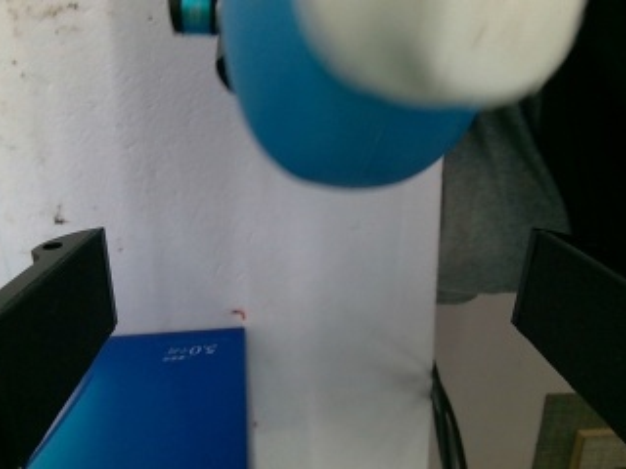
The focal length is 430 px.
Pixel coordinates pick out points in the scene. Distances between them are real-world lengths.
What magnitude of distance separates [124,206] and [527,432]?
1.491m

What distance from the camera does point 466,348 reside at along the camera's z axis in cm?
122.9

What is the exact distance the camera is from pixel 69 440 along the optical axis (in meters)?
0.195

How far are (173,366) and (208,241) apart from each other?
83 mm

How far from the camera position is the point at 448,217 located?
0.385 m

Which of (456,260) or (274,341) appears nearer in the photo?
(274,341)

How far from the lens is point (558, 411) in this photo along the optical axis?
4.472 ft

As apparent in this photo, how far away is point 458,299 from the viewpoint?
0.429 metres

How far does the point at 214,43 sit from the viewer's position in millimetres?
252

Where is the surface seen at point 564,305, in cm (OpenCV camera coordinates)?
(5.0, 1.4, 8.9)

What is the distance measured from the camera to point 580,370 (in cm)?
8.6

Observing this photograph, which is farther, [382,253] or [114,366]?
[382,253]

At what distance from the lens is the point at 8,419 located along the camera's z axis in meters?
0.061

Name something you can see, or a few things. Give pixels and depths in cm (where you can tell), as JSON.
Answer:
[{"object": "carton", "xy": [153, 401], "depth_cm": 22.3}, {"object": "bottle", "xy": [341, 108]}]

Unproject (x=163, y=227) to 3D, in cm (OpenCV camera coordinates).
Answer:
(-10.0, -0.5, 27.5)

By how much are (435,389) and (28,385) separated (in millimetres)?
325

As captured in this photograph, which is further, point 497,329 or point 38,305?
point 497,329

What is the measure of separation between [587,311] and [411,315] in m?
0.244
